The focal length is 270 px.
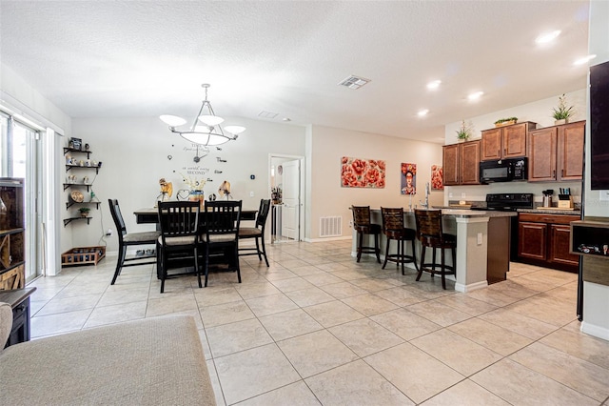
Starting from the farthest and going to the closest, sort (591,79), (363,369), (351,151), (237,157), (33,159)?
(351,151) → (237,157) → (33,159) → (591,79) → (363,369)

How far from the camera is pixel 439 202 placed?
28.4ft

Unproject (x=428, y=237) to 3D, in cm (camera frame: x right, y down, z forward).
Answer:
(155, 43, 339)

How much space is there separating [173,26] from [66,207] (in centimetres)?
385

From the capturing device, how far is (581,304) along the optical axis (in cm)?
241

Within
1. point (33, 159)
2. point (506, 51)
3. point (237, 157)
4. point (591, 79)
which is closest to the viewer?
point (591, 79)

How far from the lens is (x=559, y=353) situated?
6.39 feet

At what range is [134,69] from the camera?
3244mm

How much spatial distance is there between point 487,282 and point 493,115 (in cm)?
375

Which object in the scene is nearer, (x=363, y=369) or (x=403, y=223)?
(x=363, y=369)

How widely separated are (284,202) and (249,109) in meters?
2.77

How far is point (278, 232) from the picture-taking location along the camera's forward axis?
750 centimetres

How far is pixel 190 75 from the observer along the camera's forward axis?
3559 mm

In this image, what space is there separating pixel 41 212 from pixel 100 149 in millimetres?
1567

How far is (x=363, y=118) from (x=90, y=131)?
17.2ft

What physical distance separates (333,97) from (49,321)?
4.49 m

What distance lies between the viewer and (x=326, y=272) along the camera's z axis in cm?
396

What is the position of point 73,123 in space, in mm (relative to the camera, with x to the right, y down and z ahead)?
(-4061, -1398, 4770)

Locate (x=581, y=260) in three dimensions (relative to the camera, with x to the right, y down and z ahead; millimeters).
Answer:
(2397, 497, 2342)

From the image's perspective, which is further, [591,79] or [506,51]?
[506,51]

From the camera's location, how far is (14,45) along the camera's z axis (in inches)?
100.0

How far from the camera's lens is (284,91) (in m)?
4.29

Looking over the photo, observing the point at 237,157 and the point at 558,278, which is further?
the point at 237,157
